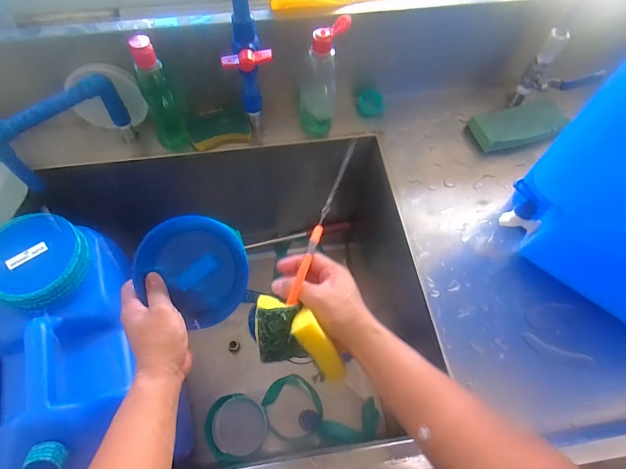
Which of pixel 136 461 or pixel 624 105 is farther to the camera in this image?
pixel 624 105

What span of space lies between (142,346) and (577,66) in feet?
2.294

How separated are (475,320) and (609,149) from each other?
9.47 inches

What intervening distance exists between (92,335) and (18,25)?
451mm

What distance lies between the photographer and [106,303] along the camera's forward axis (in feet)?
1.620

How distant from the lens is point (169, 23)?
1.773 ft

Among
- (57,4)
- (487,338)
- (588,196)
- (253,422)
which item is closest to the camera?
(588,196)

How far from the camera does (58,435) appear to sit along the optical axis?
14.95 inches

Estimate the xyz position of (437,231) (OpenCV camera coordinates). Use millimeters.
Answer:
(181, -2, 571)

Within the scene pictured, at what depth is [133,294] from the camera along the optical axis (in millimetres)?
412

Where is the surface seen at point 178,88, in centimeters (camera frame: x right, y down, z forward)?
(-22.0, -23.4, 63.8)

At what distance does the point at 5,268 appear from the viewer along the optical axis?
44.5cm

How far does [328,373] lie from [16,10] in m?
0.638

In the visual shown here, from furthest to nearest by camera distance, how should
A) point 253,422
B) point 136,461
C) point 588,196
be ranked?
1. point 253,422
2. point 588,196
3. point 136,461

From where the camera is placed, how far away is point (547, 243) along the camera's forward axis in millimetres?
496

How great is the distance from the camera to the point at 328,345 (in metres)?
0.391

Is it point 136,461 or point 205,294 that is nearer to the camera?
point 136,461

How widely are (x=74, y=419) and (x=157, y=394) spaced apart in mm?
129

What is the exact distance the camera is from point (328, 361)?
401mm

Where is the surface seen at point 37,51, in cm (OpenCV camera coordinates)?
(-40.4, -26.4, 56.8)

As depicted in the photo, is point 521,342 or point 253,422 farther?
point 253,422

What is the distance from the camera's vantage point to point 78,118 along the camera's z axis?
0.626 metres

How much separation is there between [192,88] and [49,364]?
45.2 cm
